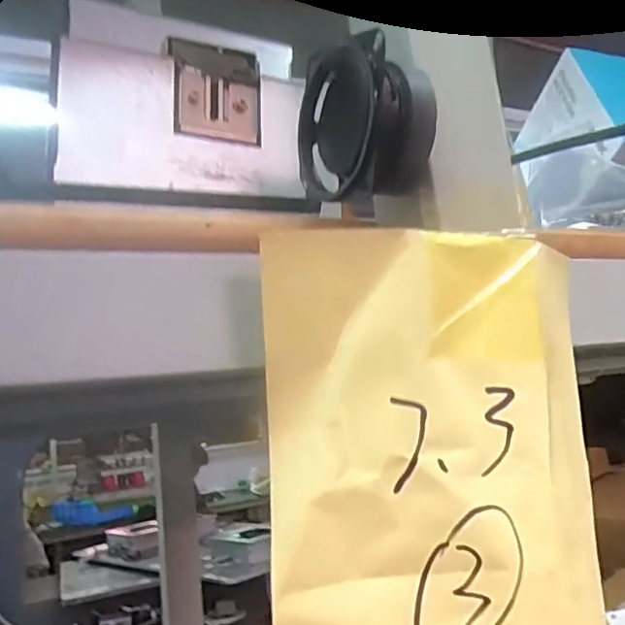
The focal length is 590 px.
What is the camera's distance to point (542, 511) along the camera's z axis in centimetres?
17.9

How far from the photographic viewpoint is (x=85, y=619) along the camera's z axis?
1644 mm

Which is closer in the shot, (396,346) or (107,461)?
(396,346)

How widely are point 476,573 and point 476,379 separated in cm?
5.6

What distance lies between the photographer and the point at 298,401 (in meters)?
0.178

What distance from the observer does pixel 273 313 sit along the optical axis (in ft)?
0.584

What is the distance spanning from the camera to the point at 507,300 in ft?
0.639

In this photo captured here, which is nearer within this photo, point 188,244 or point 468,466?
point 468,466

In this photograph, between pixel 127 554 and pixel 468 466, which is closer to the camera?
pixel 468 466

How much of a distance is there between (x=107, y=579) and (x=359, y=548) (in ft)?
7.620

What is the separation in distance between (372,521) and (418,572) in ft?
0.063

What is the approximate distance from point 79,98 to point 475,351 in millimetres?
178

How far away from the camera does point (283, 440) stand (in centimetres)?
17.6

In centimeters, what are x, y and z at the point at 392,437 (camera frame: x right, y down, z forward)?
(2.4, 3.7, 17.5)

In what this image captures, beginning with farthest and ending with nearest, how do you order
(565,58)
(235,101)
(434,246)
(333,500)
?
(565,58) > (235,101) > (434,246) > (333,500)

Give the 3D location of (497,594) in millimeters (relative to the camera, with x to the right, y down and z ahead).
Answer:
(53, 81, 170)

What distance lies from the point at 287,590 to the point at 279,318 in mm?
76

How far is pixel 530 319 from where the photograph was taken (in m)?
0.196

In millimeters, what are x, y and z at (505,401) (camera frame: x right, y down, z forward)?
(60, 28, 185)

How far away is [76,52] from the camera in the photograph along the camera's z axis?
0.777ft

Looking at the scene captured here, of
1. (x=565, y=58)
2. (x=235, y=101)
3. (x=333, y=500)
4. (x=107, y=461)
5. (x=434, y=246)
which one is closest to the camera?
(x=333, y=500)

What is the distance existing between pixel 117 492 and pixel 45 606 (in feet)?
1.191

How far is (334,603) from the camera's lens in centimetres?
16.6
